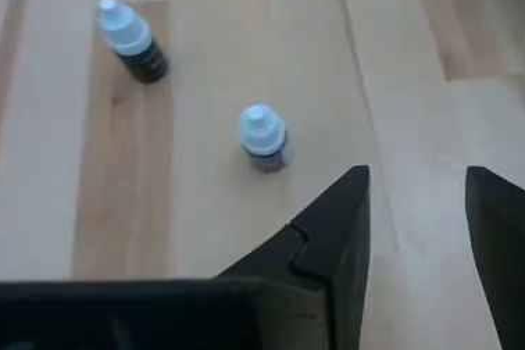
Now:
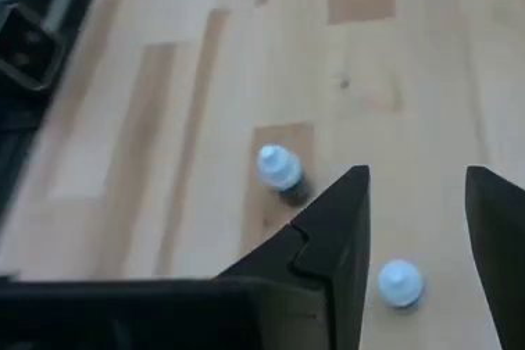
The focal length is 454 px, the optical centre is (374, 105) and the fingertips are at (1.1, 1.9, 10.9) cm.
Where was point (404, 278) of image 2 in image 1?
[263, 117]
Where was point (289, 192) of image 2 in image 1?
[136, 59]
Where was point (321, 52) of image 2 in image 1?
out of view
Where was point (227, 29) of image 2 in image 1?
out of view
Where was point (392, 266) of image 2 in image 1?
[253, 109]
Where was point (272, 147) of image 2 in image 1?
[113, 2]
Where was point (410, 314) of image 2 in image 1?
[276, 171]
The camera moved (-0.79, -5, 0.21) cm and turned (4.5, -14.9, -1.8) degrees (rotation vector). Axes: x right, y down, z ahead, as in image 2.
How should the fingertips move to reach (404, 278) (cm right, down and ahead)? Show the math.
Match in image 1: (263, 117)
Lens distortion: small
Without the rotation = (263, 117) rotated by (-4.5, 14.9, 1.8) degrees = (382, 151)
Shift in y = 151 − 278 = -127 px
Pixels from centre = 151 − 105 = 46 px
Depth = (focal length × move down − pixels from centre × move ahead) ÷ shift = (454 × (-5) − 46 × 0.21) ÷ (-127) = (-2270 − 9.66) ÷ (-127) = -2279.66 ÷ (-127) = 18.0 cm
Right of the camera = (x − centre x) × depth ÷ focal length = (404 − 374) × 18.0 ÷ 454 = 1.2 cm
Down from the camera = (y − centre y) × depth ÷ focal length = (278 − 105) × 18.0 ÷ 454 = 6.9 cm
Offset = (right, down, depth) − fingertips = (1.2, 6.9, 18.0) − (1.1, 1.9, 10.9) = (0.1, 5.0, 7.1) cm
Between the fingers? no
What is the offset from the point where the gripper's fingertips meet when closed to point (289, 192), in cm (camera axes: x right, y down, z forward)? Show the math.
Match in image 1: (136, 59)
Lens distortion: small
Without the rotation = (136, 59) rotated by (-4.5, 14.9, 1.8) degrees = (273, 93)
Shift in y = 93 − 192 = -99 px
Pixels from centre = 93 − 105 = -12 px
Depth = (focal length × move down − pixels from centre × move ahead) ÷ shift = (454 × (-5) − (-12) × 0.21) ÷ (-99) = (-2270 − (-2.52)) ÷ (-99) = -2267.48 ÷ (-99) = 22.9 cm
Right of the camera = (x − centre x) × depth ÷ focal length = (289 − 374) × 22.9 ÷ 454 = -4.3 cm
Down from the camera = (y − centre y) × depth ÷ focal length = (192 − 105) × 22.9 ÷ 454 = 4.4 cm
Offset = (right, down, depth) − fingertips = (-4.3, 4.4, 22.9) − (1.1, 1.9, 10.9) = (-5.4, 2.5, 12.0) cm
Between the fingers? no
